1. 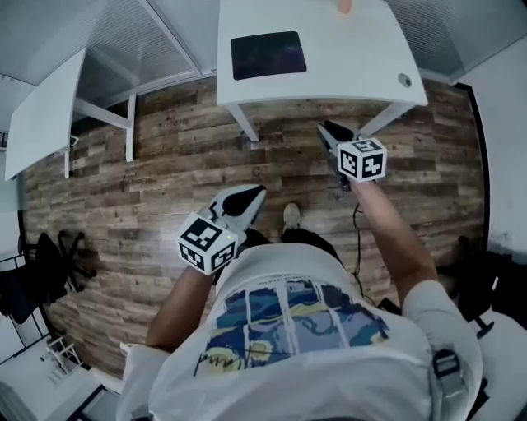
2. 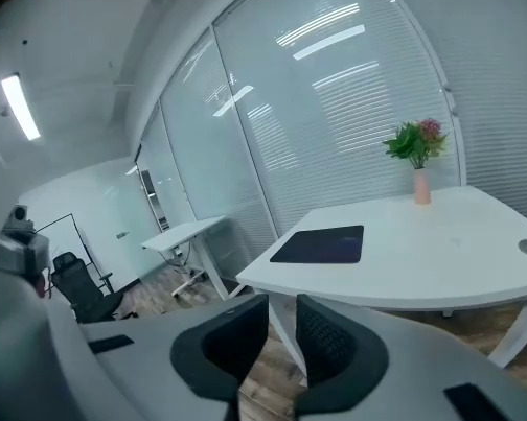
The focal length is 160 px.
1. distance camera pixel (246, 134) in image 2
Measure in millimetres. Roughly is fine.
around 1043 mm
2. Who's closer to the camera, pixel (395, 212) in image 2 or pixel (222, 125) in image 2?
pixel (395, 212) in image 2
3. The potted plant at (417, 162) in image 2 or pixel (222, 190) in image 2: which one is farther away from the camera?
pixel (222, 190) in image 2
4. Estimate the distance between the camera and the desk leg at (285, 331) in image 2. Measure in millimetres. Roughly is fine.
around 483 mm
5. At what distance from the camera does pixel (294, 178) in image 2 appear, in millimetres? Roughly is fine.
around 940 mm
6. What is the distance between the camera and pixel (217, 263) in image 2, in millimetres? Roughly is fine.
around 1963 mm
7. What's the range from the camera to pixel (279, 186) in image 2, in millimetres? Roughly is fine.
around 1026 mm
